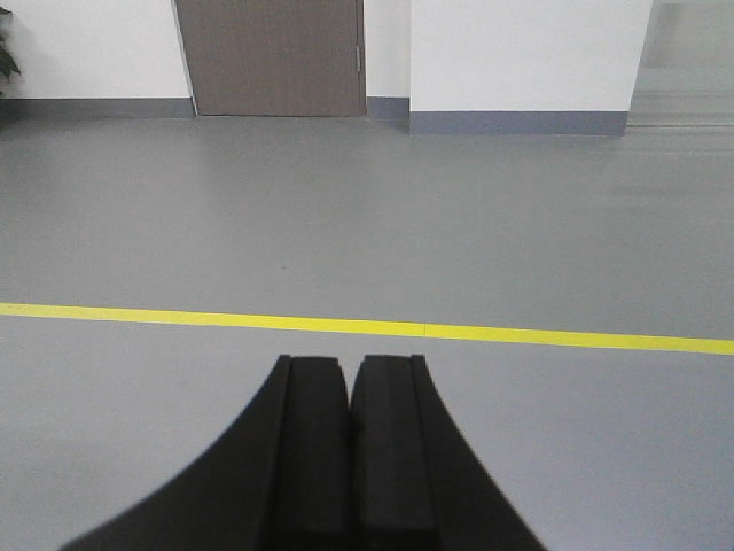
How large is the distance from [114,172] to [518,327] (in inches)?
73.68

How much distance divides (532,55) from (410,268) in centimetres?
130.8

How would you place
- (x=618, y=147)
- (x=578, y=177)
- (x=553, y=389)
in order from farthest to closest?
(x=618, y=147)
(x=578, y=177)
(x=553, y=389)

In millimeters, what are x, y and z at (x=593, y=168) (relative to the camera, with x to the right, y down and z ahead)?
(956, -319, 2270)

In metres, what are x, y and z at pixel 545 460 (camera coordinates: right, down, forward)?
(0.377, 0.417, 1.118)

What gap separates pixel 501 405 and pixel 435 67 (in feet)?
5.731

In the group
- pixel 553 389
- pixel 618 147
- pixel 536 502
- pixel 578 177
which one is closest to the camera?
pixel 536 502

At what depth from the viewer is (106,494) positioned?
3.642ft

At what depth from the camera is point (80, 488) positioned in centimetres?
112.4

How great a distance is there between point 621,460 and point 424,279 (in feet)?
2.347

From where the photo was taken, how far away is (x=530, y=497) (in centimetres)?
105.3

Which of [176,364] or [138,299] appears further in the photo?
[138,299]

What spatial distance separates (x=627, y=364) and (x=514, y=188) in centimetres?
95.9

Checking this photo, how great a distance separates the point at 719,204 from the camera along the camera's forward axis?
1.955m

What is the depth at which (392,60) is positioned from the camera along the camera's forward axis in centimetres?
279.6

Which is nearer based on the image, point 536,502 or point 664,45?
point 536,502

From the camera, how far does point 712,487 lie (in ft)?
3.445

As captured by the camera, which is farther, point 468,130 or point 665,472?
point 468,130

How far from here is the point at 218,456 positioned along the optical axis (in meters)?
0.099

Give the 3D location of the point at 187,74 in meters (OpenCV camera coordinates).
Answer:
(-0.861, -0.905, 2.964)

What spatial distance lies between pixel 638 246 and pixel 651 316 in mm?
359

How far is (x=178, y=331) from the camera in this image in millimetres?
1525

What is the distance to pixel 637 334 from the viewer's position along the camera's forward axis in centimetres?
142.0
